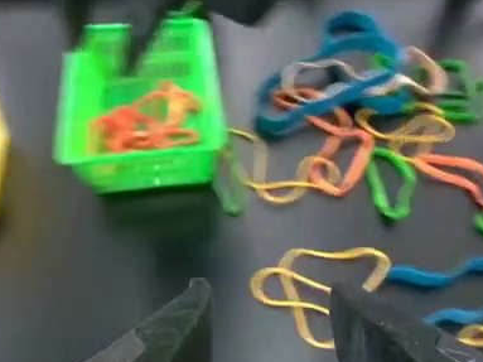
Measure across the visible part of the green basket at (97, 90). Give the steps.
Actual size ≈ 11.7 cm
Edges: (59, 112), (219, 99)
Size in pixels = √((219 - 59)² + (112 - 99)²) = 161 px
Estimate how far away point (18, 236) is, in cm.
30.5
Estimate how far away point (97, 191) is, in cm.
32.7
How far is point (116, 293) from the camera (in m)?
0.284
